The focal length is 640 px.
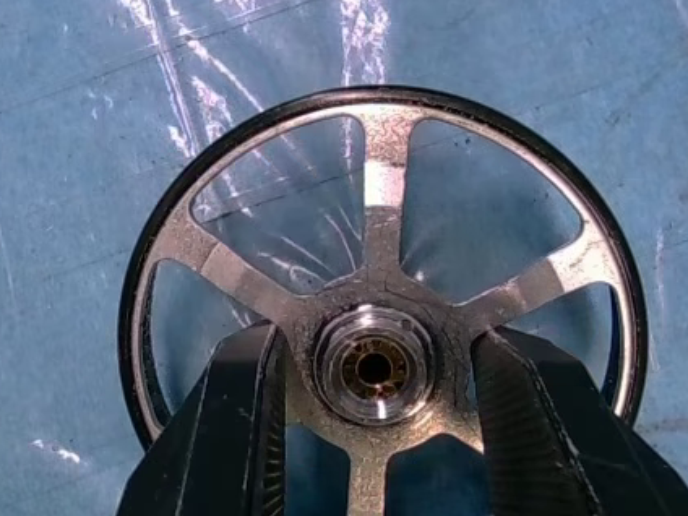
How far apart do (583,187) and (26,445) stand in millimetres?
109

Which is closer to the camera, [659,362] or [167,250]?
[167,250]

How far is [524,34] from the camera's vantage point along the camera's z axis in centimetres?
13.3

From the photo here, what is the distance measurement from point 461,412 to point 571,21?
85 mm

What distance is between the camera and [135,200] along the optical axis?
12.6 cm

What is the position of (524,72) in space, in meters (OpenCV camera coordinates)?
(0.036, -0.037, 0.132)

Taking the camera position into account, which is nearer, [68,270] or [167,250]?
[167,250]

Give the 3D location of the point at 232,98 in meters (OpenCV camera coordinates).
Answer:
(-0.022, -0.032, 0.130)

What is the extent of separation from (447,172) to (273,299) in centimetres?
4.9

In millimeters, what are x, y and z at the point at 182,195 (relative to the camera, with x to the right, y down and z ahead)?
(-25, -9, 97)

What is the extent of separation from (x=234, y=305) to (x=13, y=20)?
0.252 feet

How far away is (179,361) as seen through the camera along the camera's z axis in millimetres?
123

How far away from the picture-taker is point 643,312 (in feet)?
0.321

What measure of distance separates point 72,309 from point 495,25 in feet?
0.336

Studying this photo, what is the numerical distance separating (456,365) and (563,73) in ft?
0.228

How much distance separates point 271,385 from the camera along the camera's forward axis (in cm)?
7.6

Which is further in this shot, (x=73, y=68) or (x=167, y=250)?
(x=73, y=68)

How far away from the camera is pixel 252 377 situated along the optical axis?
7.6cm

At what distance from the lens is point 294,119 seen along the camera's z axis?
9.6cm

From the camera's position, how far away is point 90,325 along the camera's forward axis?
12.2 cm

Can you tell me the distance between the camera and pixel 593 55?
133 millimetres
